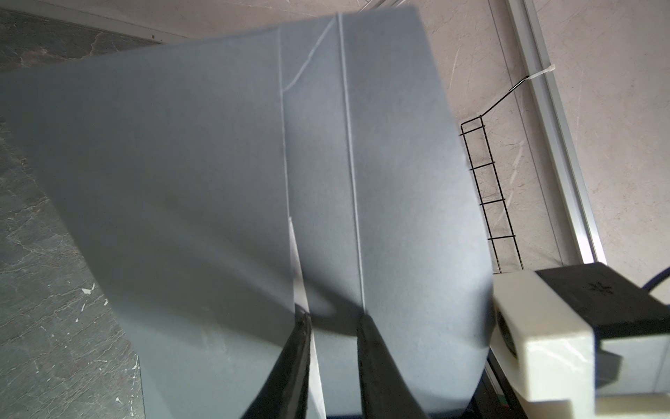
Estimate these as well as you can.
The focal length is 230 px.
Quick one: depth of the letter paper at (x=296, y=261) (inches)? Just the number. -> 3.5
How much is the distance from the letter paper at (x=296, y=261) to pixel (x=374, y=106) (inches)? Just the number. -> 2.3
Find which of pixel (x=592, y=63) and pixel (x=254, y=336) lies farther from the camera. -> pixel (x=592, y=63)
